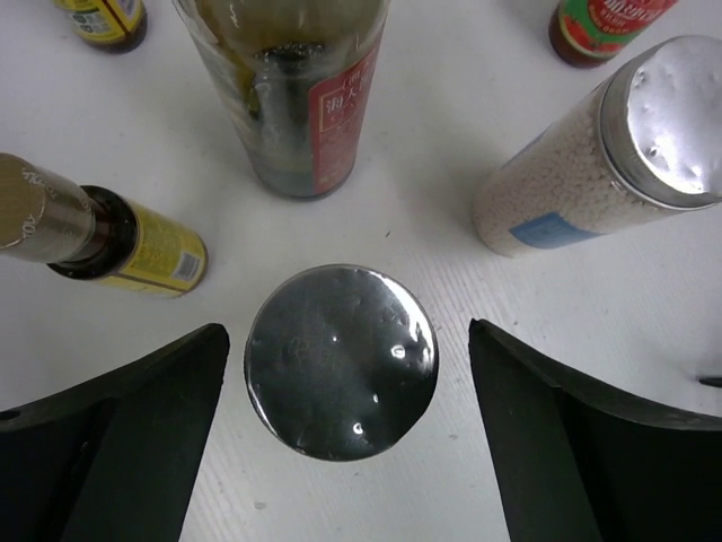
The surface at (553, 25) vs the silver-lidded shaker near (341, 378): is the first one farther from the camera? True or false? True.
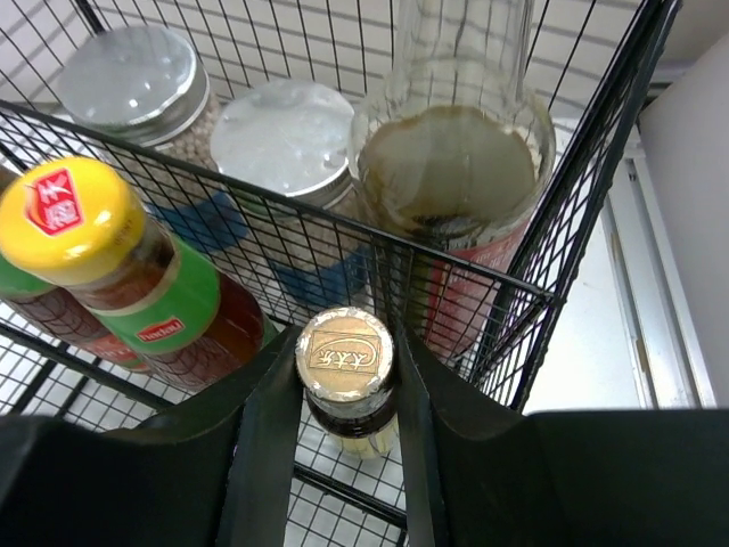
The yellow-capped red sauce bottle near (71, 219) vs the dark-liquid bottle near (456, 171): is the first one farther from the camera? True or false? False.
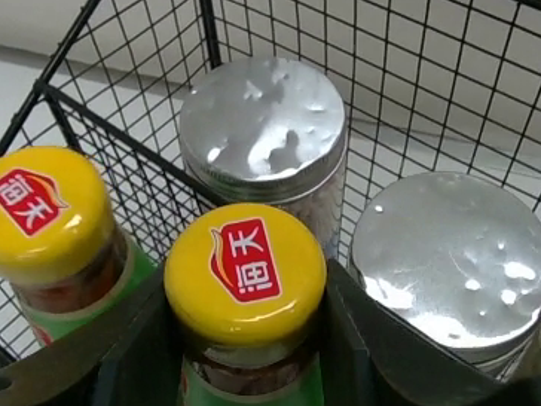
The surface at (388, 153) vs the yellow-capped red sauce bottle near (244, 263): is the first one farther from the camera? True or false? True.
